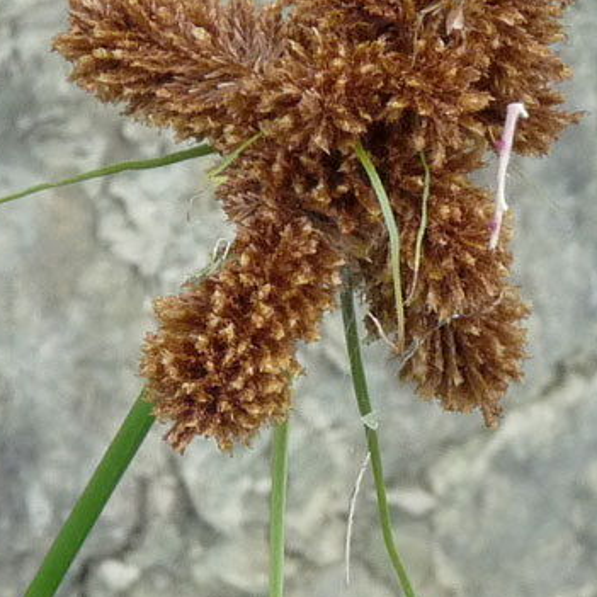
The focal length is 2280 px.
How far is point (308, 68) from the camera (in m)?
0.177
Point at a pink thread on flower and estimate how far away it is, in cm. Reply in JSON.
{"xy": [504, 164], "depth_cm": 18.0}
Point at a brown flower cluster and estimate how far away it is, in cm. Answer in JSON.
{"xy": [397, 92], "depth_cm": 17.7}
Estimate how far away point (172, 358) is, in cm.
17.2
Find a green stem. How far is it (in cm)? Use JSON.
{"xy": [390, 536], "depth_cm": 18.9}
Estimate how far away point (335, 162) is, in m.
0.180
